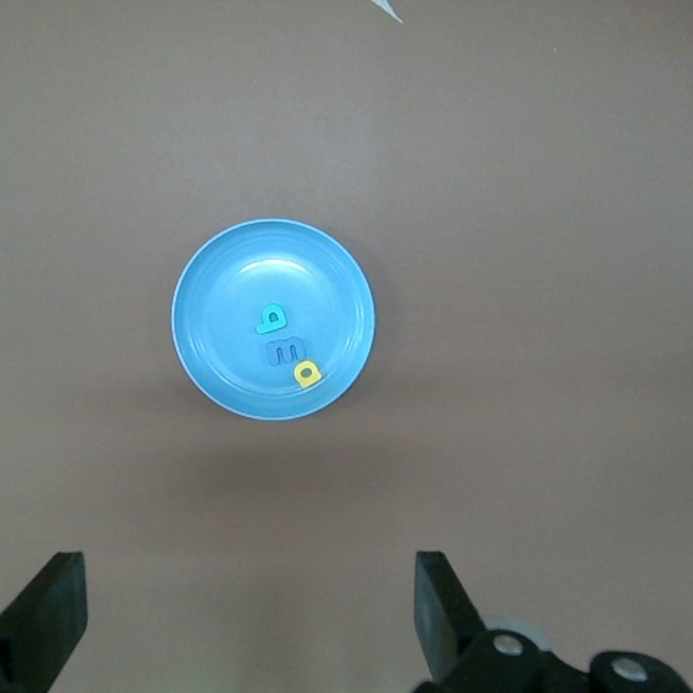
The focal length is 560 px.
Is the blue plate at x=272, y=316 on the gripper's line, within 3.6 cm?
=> nope
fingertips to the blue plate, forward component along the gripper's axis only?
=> 40 cm.
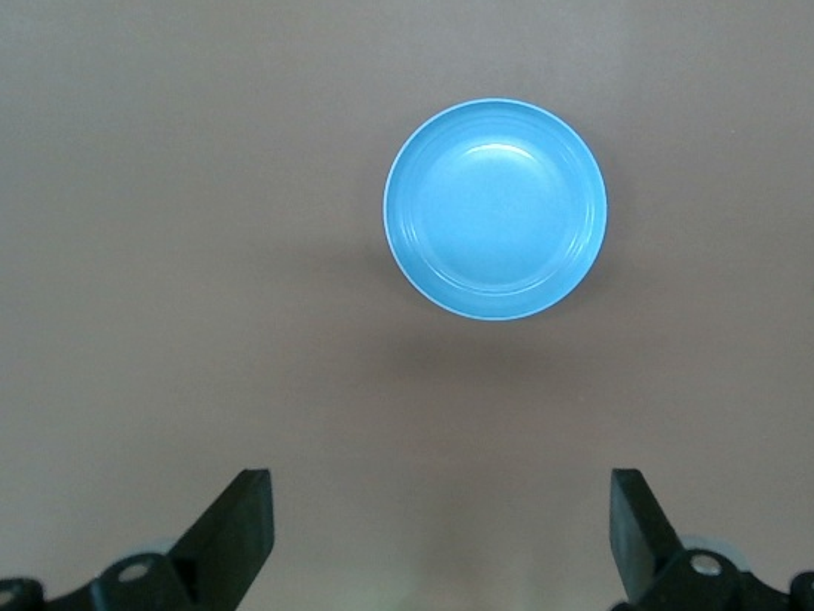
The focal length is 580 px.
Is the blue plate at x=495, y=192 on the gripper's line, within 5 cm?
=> nope
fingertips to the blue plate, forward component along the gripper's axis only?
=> 37 cm.
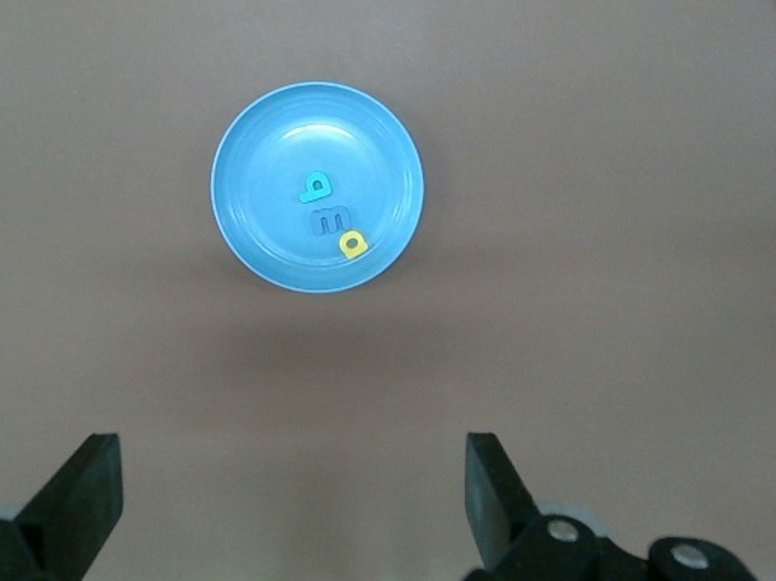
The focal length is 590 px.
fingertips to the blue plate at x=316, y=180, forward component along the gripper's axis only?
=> 40 cm.
